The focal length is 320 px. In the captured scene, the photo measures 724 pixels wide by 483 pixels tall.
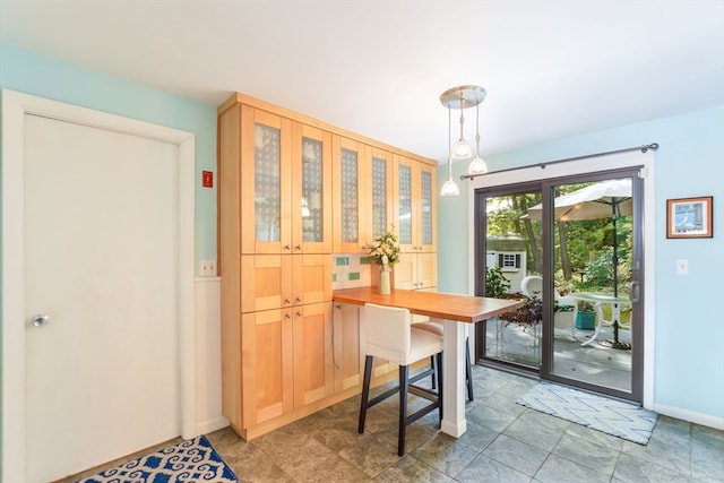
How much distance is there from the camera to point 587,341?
341 centimetres

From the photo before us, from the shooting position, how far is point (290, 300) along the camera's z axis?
99.3 inches

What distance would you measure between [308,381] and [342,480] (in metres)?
0.84

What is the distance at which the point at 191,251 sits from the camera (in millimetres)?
2338

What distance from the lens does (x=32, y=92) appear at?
72.4 inches

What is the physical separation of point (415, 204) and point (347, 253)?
112 cm

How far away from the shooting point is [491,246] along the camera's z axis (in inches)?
150

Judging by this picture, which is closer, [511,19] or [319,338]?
[511,19]

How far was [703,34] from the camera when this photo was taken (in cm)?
164

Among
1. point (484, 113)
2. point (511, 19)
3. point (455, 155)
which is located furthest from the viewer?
point (484, 113)

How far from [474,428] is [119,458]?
244cm

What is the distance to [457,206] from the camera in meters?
3.95

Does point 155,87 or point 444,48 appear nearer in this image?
point 444,48

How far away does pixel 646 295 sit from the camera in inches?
108

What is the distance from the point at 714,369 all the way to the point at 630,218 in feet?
4.20

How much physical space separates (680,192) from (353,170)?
2687 mm

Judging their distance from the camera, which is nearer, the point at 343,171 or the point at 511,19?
the point at 511,19

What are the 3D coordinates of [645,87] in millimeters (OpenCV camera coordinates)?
(1902, -1033, 2182)

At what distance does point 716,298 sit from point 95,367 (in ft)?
14.4

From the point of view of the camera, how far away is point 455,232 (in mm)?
3965

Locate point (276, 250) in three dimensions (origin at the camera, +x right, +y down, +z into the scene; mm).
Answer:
(-647, 69, 2461)

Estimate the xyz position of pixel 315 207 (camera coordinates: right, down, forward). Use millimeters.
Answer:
(-398, -288, 2756)

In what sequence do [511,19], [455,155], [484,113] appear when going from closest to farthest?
[511,19] → [455,155] → [484,113]
